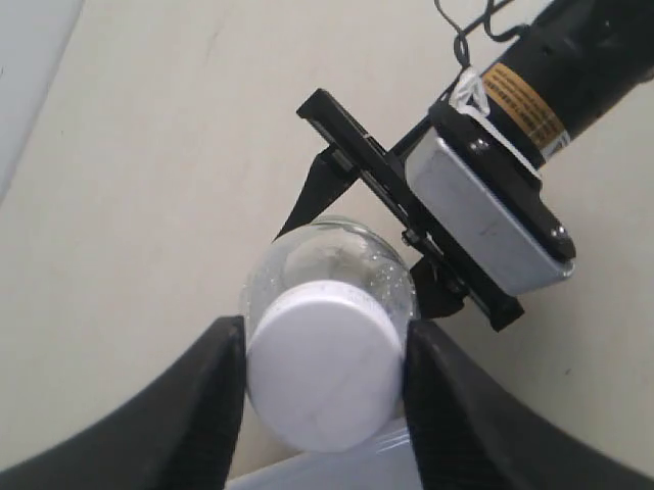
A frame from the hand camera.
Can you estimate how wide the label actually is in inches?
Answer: Around 0.6 inches, I'd say.
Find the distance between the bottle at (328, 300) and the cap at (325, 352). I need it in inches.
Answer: Best guess: 0.5 inches.
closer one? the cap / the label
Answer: I'd say the cap.
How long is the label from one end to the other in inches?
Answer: Probably 2.0 inches.
